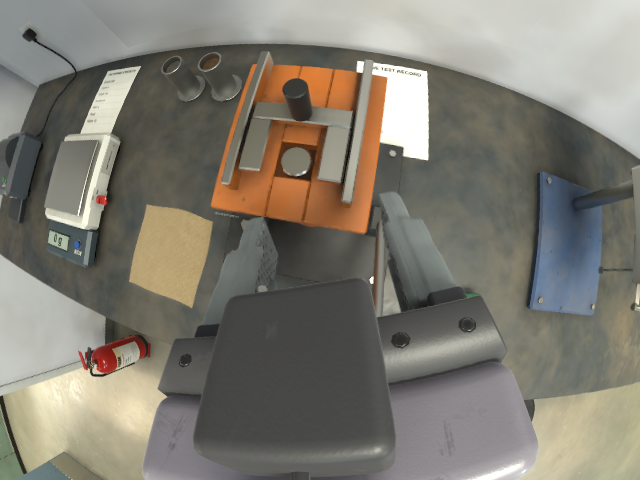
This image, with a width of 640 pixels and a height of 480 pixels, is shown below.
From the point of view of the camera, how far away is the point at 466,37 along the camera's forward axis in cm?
39.2

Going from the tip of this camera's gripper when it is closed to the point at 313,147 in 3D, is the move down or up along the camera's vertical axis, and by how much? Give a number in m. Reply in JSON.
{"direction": "up", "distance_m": 0.087}

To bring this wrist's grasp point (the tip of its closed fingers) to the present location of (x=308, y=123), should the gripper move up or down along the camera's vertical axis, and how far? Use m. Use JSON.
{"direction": "up", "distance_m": 0.104}

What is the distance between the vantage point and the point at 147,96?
539mm

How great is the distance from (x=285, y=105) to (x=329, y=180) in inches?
3.57

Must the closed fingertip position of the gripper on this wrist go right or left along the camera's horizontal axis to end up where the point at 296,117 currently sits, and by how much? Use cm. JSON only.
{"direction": "left", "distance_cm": 2.5}

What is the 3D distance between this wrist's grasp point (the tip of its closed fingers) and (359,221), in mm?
113

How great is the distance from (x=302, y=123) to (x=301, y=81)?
0.051 metres

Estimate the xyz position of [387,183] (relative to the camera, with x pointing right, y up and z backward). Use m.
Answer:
(0.115, 0.097, -0.471)

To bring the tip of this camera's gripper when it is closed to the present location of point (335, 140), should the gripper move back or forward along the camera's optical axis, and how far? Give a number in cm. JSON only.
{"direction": "forward", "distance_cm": 9.4}

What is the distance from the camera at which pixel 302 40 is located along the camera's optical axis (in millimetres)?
512

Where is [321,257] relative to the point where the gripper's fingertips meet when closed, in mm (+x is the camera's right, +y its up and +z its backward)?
(0, -37, -310)

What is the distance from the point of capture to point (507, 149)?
472 millimetres

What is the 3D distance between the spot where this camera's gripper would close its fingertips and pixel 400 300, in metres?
0.062

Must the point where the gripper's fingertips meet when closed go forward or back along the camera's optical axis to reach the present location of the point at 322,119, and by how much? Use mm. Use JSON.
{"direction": "forward", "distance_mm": 96}

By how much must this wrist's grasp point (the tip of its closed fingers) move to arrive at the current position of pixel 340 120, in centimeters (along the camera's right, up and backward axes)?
(1.7, 10.5, -9.5)

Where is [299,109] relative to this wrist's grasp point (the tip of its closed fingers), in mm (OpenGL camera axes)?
(-21, 107, -73)

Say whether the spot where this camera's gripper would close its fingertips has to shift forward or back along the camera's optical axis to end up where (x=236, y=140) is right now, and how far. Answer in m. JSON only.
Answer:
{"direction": "forward", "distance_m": 0.096}

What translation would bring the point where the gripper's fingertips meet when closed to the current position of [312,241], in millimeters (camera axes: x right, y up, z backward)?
(-15, -10, -313)

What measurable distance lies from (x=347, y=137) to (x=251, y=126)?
0.095 metres
